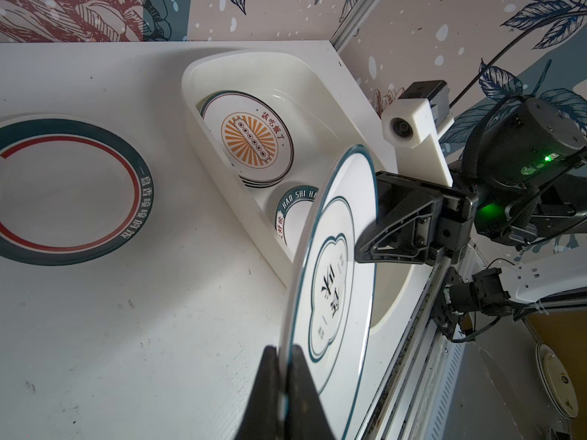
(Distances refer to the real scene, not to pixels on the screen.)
The spot at pixel <332, 289> and the spot at pixel <140, 145> sit about 34.9 cm from each other.
The estimated distance from the spot at pixel <477, 40> to the spot at pixel <573, 419> is 101.6 cm.
Straight-line distance, the spot at pixel <262, 365> to the spot at pixel <474, 371>: 74.1 cm.
From the lens, the spot at pixel <262, 365> is about 8.2 cm away.
